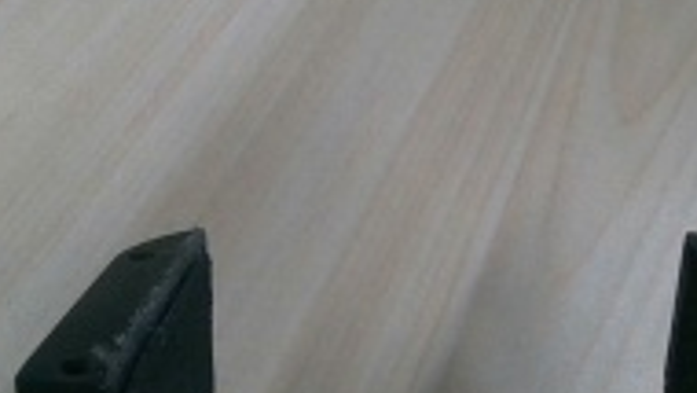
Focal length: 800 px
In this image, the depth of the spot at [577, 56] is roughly 7 inches.
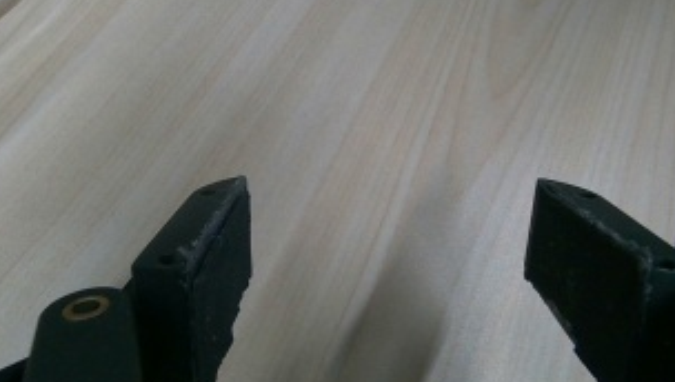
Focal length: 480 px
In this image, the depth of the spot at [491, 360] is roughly 5 inches.
